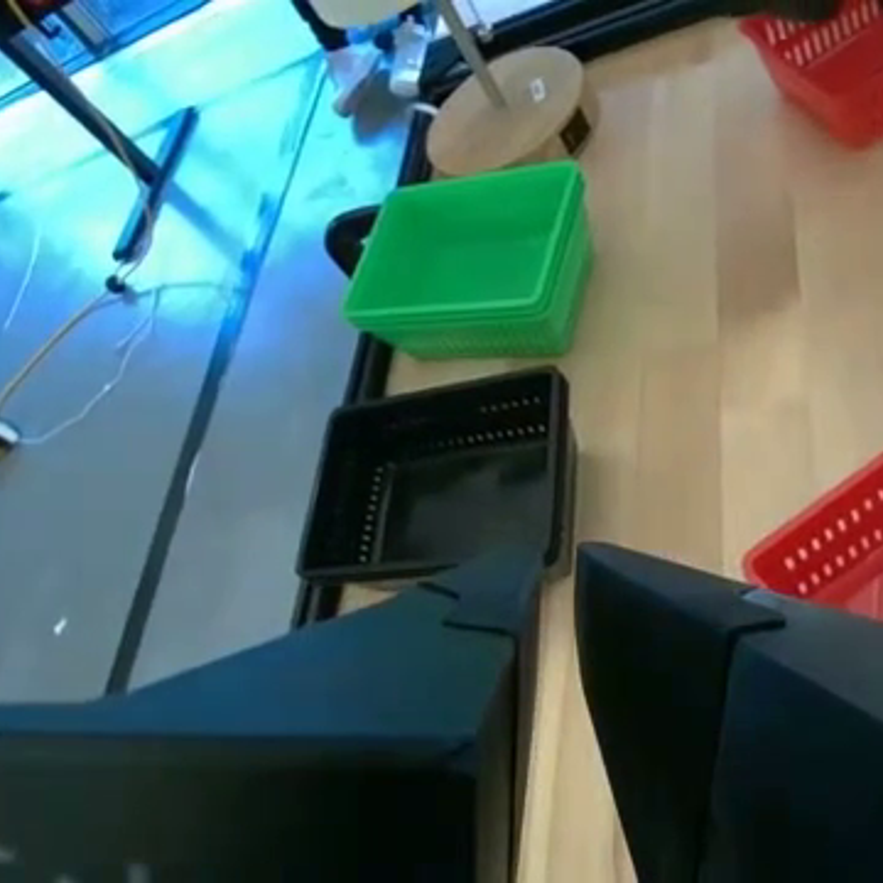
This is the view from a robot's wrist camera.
Input: For a 250 millimeters opening, is the green basket at (x=472, y=271) narrow enough? Reply YES or NO.
Output: YES
Input: Between the black basket at (x=445, y=469) and the green basket at (x=472, y=271), how far is it, in mm? Tell me briefly.
Output: distance from the green basket at (x=472, y=271) to the black basket at (x=445, y=469) is roughly 159 millimeters
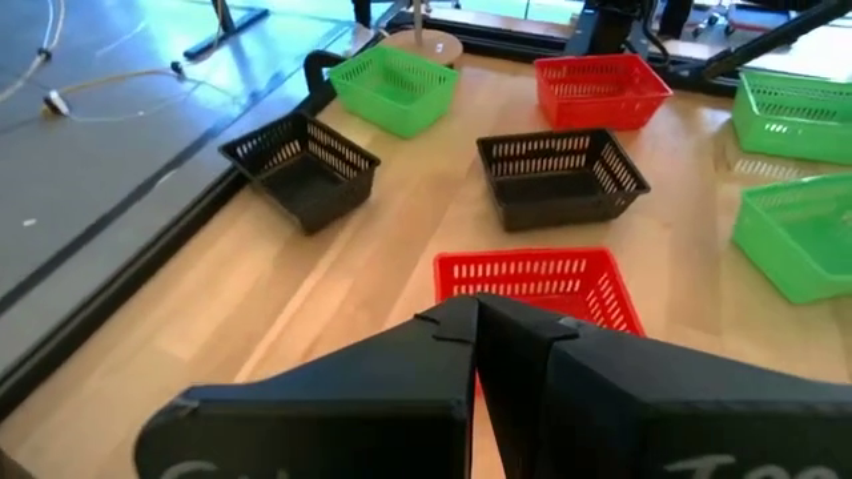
Input: For a 60 millimeters opening, is the black basket at (x=297, y=159) narrow enough? Reply YES or NO.
Output: NO
Input: Between the black basket at (x=297, y=159) and the green basket at (x=394, y=87), how far is it, in mm? Tell me briefly.
Output: distance from the green basket at (x=394, y=87) to the black basket at (x=297, y=159) is roughly 228 millimeters
